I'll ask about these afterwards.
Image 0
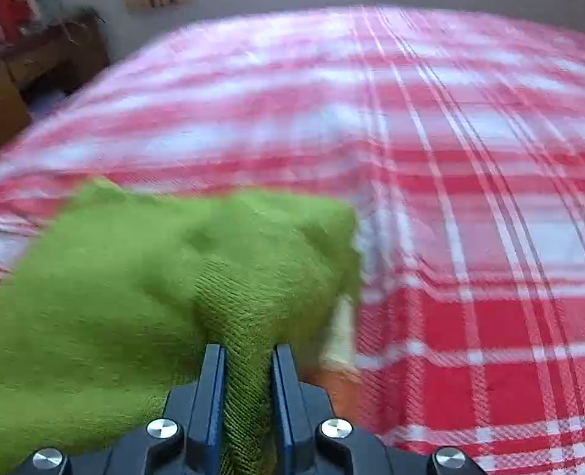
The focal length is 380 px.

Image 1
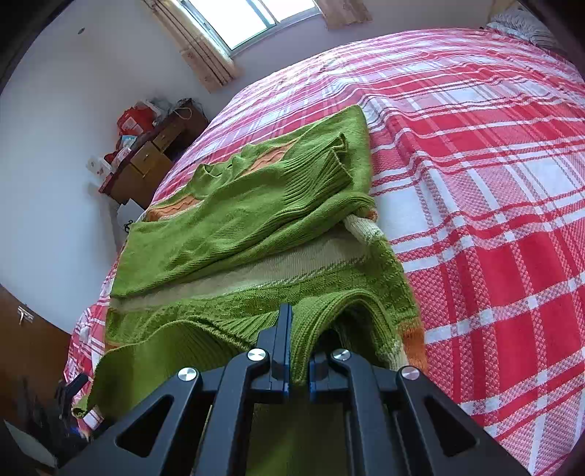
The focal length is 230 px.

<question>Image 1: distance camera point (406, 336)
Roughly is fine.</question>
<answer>4 inches</answer>
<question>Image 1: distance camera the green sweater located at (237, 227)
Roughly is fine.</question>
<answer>8 inches</answer>
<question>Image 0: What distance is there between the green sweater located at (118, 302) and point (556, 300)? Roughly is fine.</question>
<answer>9 inches</answer>
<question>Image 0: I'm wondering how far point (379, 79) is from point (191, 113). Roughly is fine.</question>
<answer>10 inches</answer>
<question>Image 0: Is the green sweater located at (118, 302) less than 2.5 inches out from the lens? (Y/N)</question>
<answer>N</answer>
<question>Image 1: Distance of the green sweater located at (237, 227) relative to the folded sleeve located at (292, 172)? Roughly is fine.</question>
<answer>3 inches</answer>
